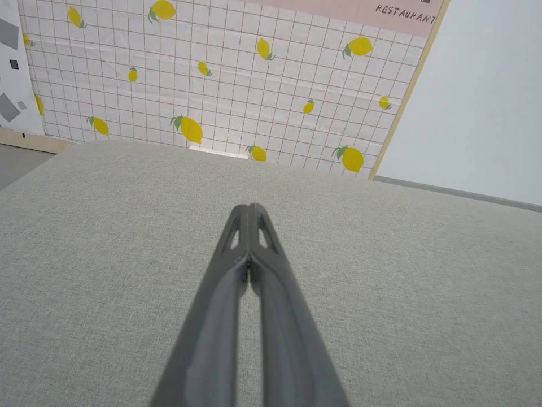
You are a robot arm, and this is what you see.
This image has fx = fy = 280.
**Question:** Estimate the distance between the camera and the point at (x=157, y=316). Round it. Don't use digits.
**Answer:** Twenty-one centimetres

**Question:** Farther one, the point at (x=78, y=53) or the point at (x=380, y=374)?
**Answer:** The point at (x=78, y=53)

**Question:** The point at (x=57, y=117) vs the point at (x=319, y=258): how much deeper into the scene is the first? Round it. Don't use digits.
**Answer:** Fifty-nine centimetres

**Question:** For the log: distance between the point at (x=78, y=53) and the point at (x=380, y=374)? Round it. Don't use digits.
**Answer:** One hundred seven centimetres

**Question:** Check if the point at (x=530, y=185) is closer to camera than the point at (x=162, y=120). Yes or no?
**Answer:** No

